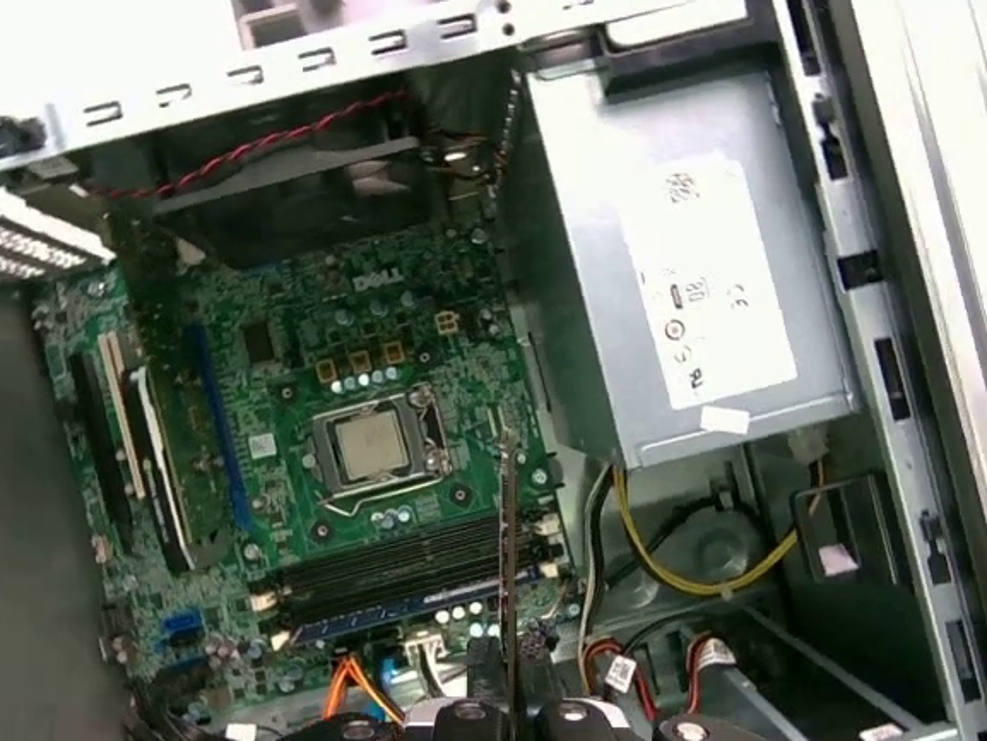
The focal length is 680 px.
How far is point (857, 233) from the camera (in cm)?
21.1
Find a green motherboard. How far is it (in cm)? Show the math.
Position in the image: (327, 399)
Endpoints: (81, 484), (529, 389)
Apparent span = sqrt((529 - 81)^2 + (484 - 389)^2) = 458 px
Physical span ≈ 24.2 cm
Depth = focal length * physical span / apparent span = 680 * 24.2 / 458 = 35.9 cm
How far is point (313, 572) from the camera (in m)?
0.353
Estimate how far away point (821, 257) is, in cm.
21.9
